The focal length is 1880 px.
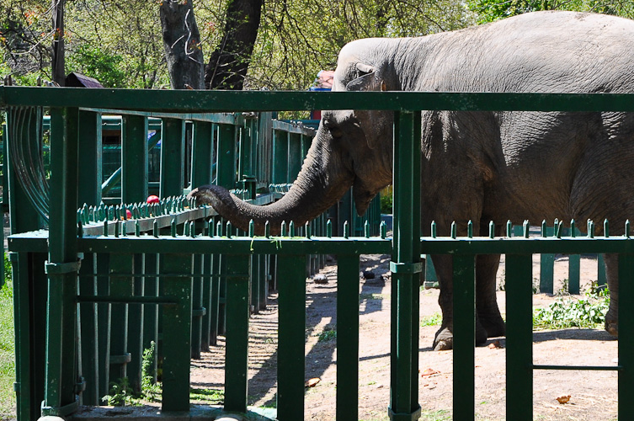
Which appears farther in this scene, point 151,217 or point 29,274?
point 151,217

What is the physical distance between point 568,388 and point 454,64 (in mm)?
5022

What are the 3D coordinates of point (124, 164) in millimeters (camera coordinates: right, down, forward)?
(-1216, -289, 11911)

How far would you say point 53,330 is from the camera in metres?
7.57

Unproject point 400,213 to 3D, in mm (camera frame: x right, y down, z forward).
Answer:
(334, 12, 7534)

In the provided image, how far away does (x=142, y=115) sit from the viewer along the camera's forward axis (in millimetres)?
11479

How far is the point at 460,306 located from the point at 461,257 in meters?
0.21

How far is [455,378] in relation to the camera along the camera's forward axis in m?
7.79

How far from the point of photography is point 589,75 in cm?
1249

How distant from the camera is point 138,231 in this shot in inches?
411

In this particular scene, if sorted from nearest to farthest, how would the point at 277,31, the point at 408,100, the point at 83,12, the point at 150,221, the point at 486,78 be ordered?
the point at 408,100
the point at 150,221
the point at 486,78
the point at 277,31
the point at 83,12

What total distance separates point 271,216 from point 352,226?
1176 cm

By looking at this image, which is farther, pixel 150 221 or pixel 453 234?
pixel 150 221

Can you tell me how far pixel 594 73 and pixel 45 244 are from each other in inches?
222

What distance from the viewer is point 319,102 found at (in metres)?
7.42

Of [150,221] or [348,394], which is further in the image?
[150,221]

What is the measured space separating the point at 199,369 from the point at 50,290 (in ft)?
18.1

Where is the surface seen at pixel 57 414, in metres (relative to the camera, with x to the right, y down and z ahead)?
(-1.05, 0.82, 7.62)

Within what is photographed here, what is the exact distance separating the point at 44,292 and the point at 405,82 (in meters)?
7.38

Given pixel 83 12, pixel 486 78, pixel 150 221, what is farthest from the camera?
pixel 83 12

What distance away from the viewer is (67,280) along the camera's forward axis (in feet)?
25.2

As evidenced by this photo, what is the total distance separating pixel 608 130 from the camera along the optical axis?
12.3 meters

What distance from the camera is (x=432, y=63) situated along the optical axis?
48.1 feet
